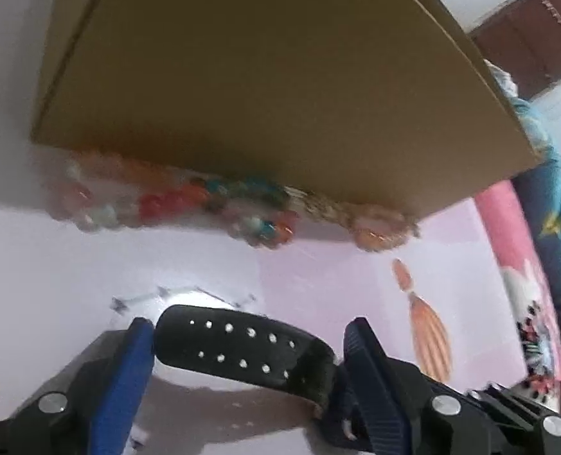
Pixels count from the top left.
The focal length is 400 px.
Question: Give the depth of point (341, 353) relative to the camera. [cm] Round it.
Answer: Depth: 19 centimeters.

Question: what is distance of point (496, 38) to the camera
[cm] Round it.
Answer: 242 centimeters.

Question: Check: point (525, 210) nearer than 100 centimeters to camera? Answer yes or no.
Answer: yes

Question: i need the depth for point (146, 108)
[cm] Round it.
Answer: The camera is 13 centimeters from point (146, 108).

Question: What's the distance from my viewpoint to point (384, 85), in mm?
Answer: 142 millimeters or so.

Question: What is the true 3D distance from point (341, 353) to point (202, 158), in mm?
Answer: roughly 116 millimeters

